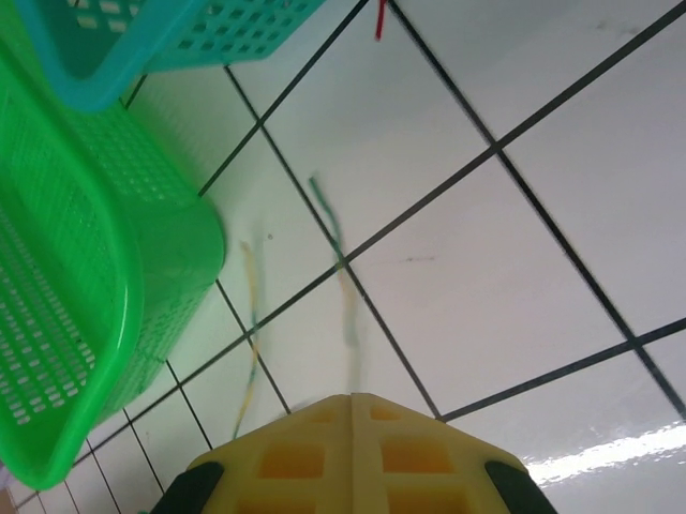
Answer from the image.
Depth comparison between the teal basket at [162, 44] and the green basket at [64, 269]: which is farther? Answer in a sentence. The green basket, it's more distant.
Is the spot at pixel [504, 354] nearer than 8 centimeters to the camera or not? no
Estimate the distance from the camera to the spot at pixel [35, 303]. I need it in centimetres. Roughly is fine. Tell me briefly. 39 centimeters from the camera.
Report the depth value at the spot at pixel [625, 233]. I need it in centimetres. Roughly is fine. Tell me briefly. 17 centimeters.
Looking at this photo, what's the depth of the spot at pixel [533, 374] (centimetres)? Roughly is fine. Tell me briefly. Somewhere near 20 centimeters.
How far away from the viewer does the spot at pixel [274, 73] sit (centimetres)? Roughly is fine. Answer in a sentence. The spot at pixel [274, 73] sits about 25 centimeters away.
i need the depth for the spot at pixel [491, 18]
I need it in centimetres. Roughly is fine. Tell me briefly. 18 centimeters, roughly.
